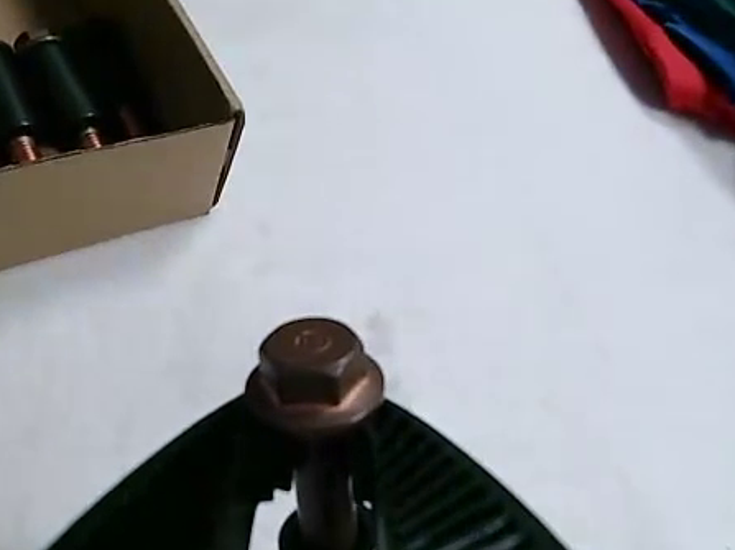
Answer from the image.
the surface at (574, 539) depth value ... 0.259 m
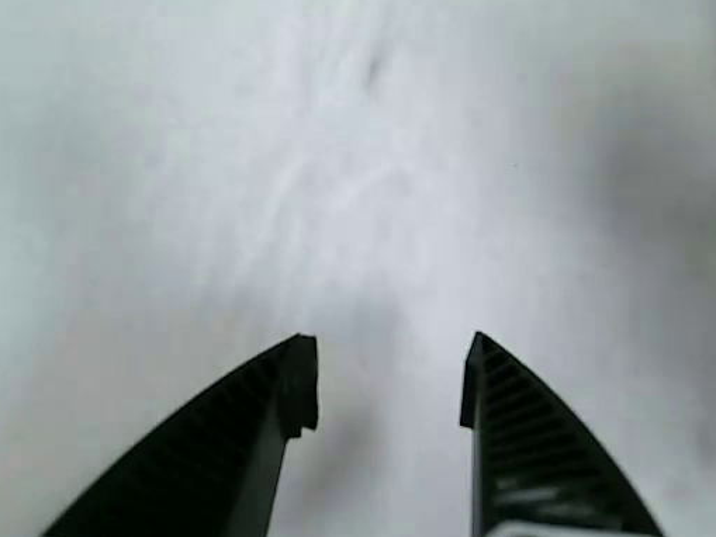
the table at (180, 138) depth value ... 0.178 m
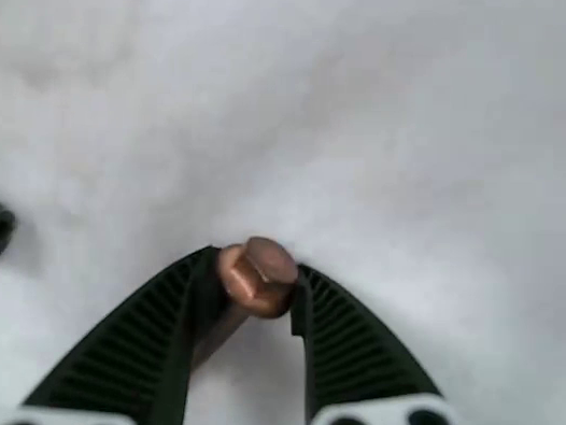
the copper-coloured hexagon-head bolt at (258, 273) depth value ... 0.110 m
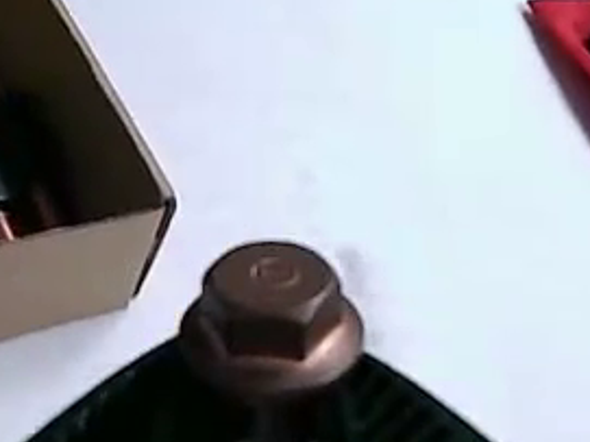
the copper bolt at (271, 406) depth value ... 0.119 m
